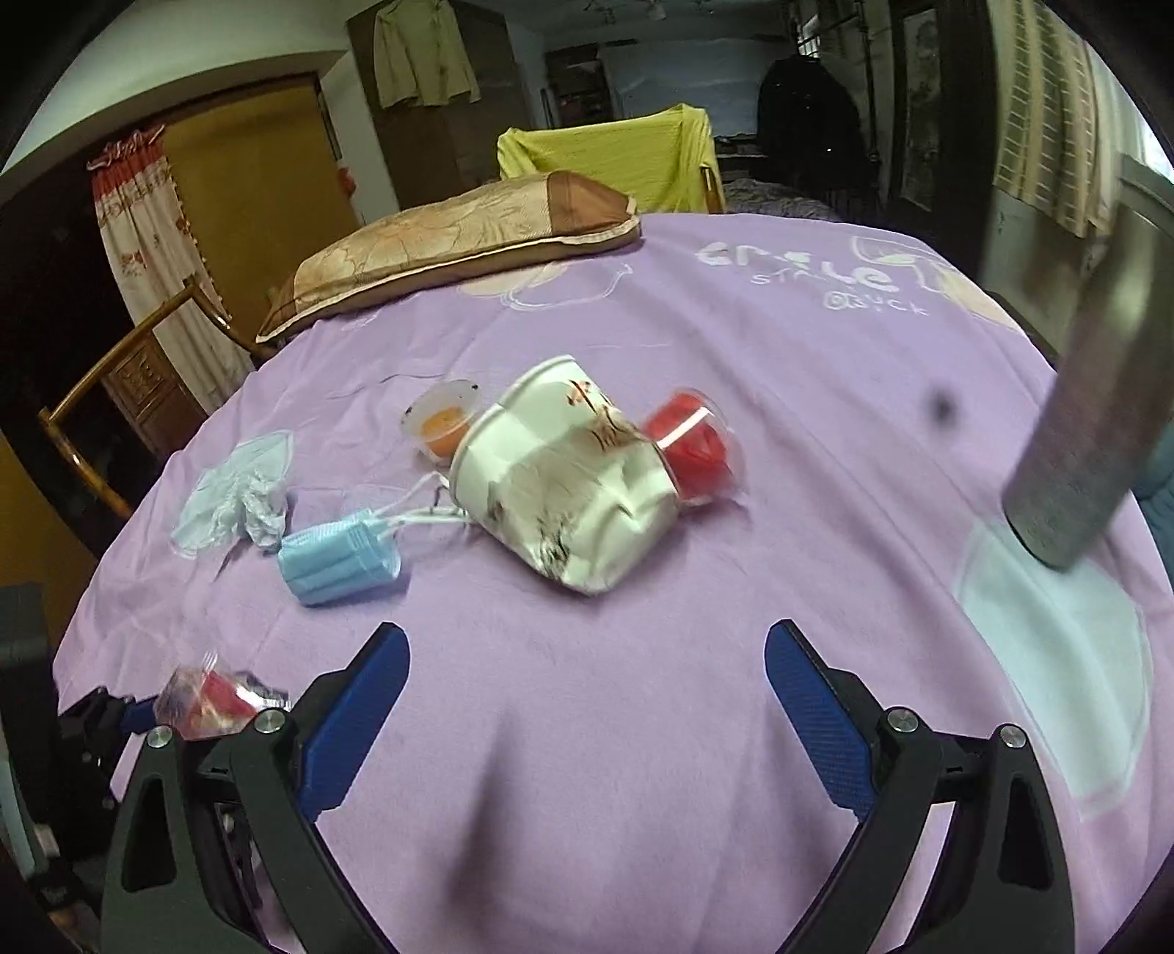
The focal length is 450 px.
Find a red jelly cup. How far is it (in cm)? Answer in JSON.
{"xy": [698, 448], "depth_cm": 18.2}
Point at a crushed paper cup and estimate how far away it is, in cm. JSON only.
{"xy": [566, 485], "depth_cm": 19.1}
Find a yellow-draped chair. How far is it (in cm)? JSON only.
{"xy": [610, 158], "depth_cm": 92.5}
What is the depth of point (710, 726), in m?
0.142
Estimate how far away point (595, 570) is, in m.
0.177
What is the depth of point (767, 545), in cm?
18.7
